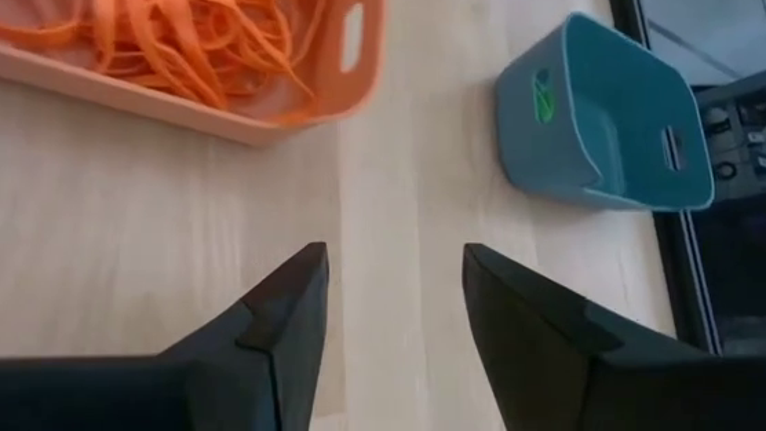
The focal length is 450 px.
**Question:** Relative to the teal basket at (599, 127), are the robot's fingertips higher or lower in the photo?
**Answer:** Lower

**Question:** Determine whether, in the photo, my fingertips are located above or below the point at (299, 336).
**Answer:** Above

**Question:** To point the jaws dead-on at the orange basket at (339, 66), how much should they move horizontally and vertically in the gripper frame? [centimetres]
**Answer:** Left: 1.6 centimetres, up: 3.7 centimetres

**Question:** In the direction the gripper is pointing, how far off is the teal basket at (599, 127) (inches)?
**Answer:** Around 9.7 inches

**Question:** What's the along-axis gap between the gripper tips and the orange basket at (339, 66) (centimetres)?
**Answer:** Around 9.6 centimetres

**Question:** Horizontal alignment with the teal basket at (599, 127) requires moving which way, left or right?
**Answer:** Right

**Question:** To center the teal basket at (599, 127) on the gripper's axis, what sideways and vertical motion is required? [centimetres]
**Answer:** Right: 18.1 centimetres, down: 2.3 centimetres

